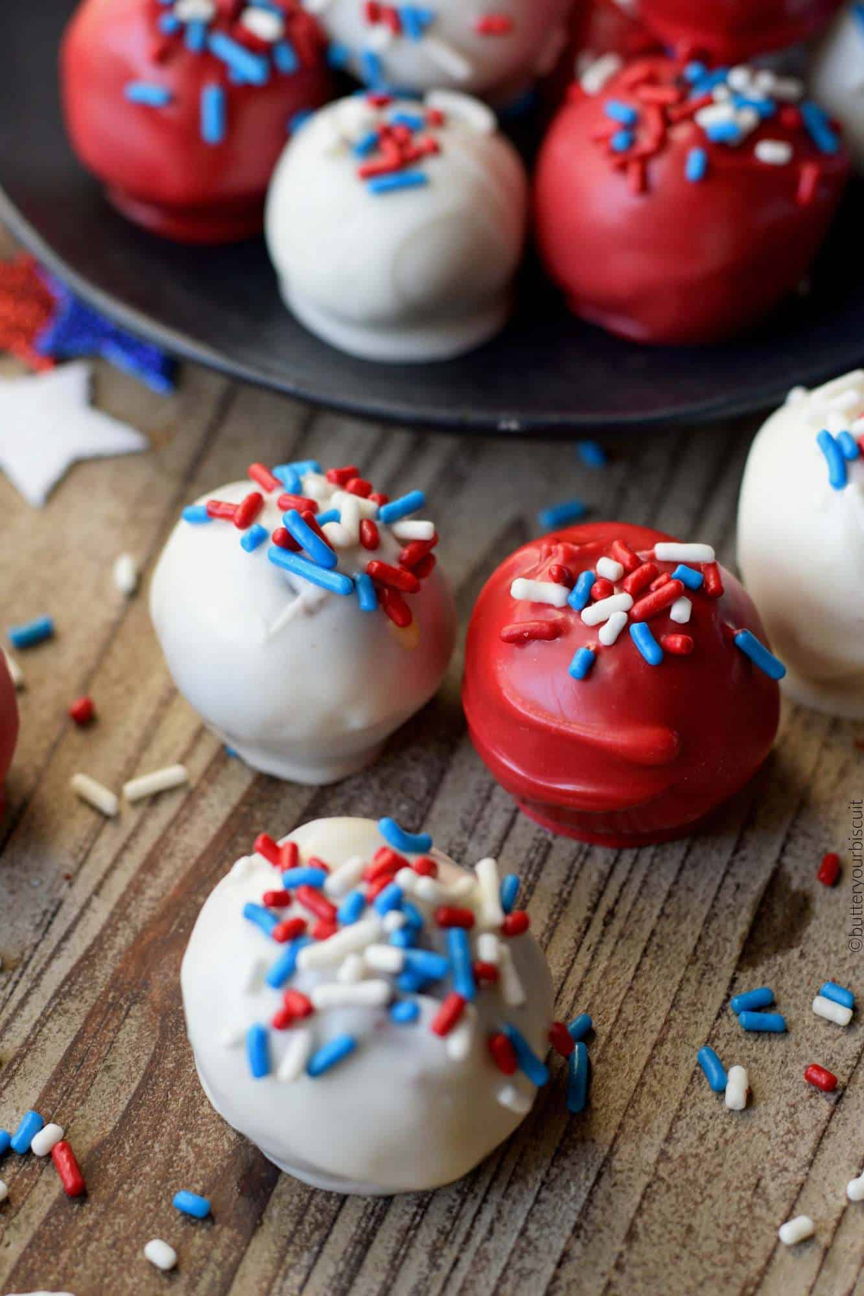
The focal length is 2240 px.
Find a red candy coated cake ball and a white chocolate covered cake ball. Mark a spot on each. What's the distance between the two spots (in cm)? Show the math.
Red candy coated cake ball: pixel (620, 701), depth ≈ 24.1 cm
White chocolate covered cake ball: pixel (367, 1008), depth ≈ 22.3 cm
Difference across the image ≈ 4.0 cm
Depth difference = 24.1 - 22.3 = 1.8 cm
Distance = sqrt(difference across the image^2 + depth difference^2) = sqrt(4.0^2 + 1.8^2) = 4.4 cm
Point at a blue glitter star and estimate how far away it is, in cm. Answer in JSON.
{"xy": [102, 341], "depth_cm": 31.9}
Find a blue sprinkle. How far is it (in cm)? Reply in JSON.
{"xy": [310, 570], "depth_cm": 24.5}
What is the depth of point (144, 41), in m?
0.293
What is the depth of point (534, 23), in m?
0.296
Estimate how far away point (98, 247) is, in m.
0.307
